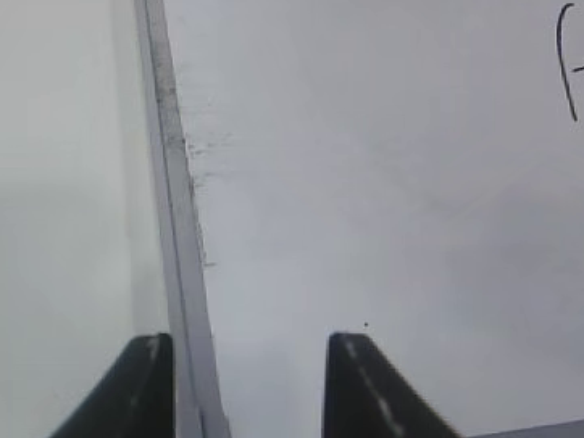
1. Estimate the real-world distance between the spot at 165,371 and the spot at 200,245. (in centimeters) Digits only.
28.9
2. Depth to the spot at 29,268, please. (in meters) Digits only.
0.385
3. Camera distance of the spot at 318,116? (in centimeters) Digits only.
44.7
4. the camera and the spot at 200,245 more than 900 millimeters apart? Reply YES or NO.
NO.
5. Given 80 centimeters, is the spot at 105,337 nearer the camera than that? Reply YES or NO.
YES.
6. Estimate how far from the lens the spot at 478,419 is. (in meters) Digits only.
0.346
